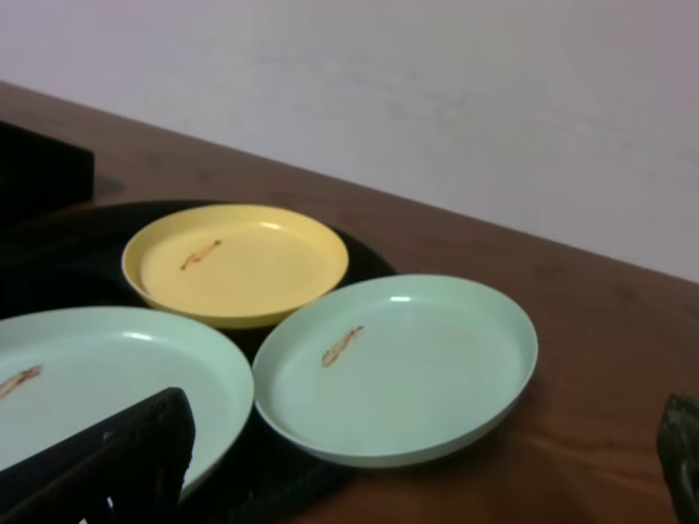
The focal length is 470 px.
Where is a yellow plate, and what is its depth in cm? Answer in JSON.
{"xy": [227, 264], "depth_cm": 42.5}
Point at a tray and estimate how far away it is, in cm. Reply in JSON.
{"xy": [42, 267], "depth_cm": 38.2}
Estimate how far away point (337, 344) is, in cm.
34.6
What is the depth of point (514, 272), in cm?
51.6
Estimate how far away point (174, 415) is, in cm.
8.3
